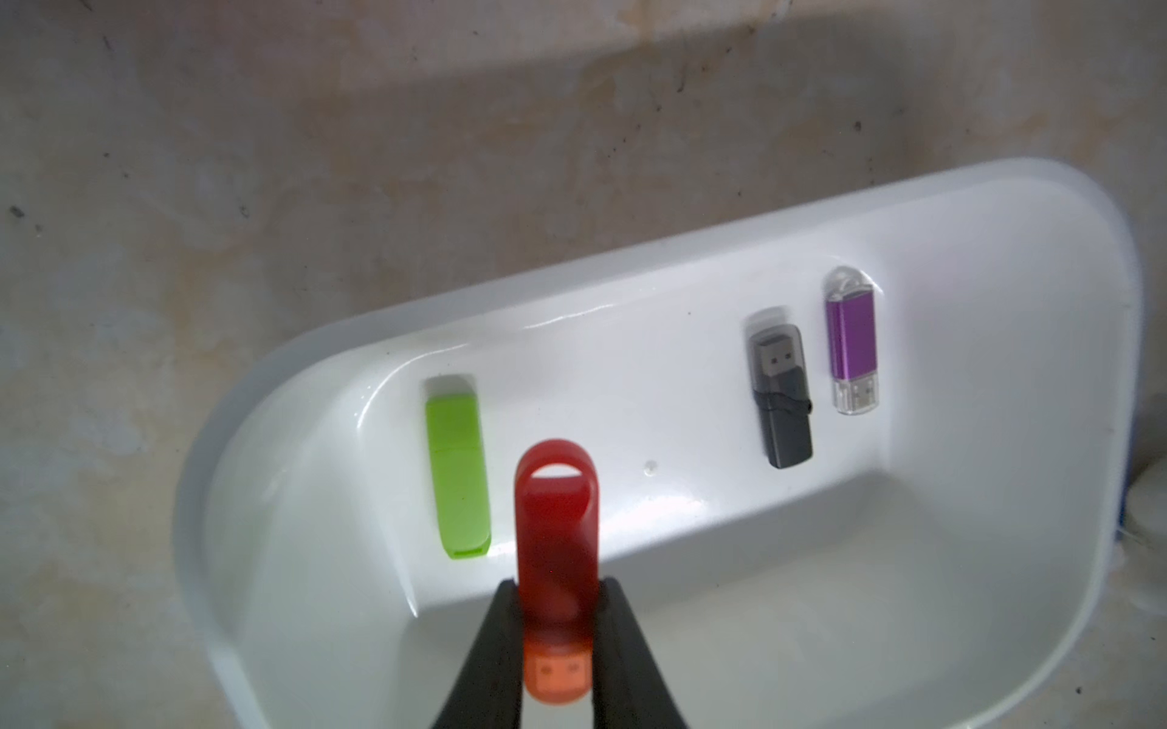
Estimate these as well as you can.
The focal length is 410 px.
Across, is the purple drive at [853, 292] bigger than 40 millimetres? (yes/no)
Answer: No.
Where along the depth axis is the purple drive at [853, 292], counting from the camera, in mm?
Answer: Approx. 157 millimetres.
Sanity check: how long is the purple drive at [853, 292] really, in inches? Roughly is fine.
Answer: Approx. 2 inches.
